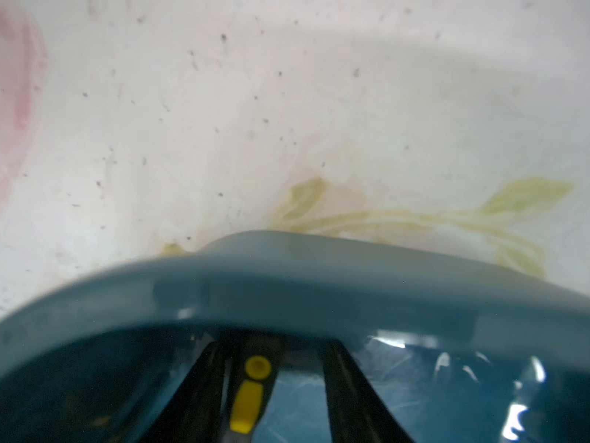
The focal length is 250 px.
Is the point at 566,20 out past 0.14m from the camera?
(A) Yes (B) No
B
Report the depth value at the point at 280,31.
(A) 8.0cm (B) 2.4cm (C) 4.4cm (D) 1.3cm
A
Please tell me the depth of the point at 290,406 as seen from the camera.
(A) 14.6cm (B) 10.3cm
B
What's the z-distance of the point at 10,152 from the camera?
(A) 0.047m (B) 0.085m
B
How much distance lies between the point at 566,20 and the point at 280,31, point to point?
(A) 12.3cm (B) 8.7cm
B
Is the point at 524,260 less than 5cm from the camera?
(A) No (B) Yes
A
